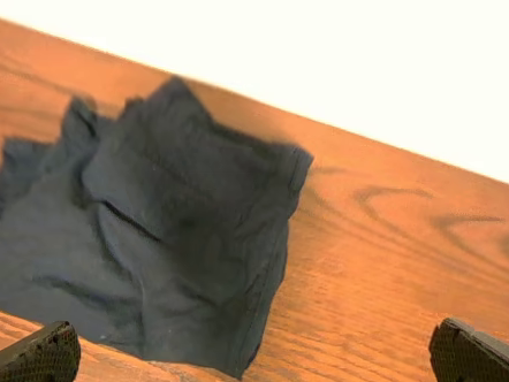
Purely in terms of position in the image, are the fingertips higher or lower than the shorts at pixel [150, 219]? Lower.
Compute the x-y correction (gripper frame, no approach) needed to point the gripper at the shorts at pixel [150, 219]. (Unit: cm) 10.2 centimetres left, then 9.6 centimetres down.
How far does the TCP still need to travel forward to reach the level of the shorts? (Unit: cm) 24.8 centimetres.
